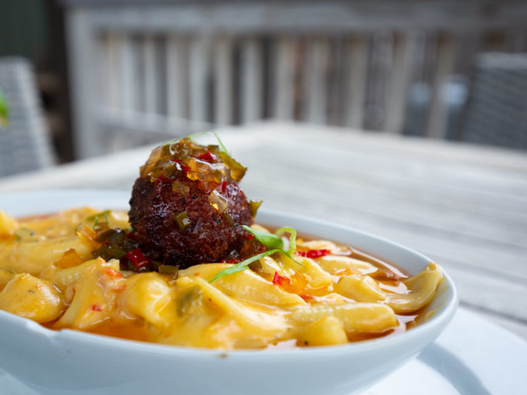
Does the width of the fried ball exceed 0.1 metres? -> no
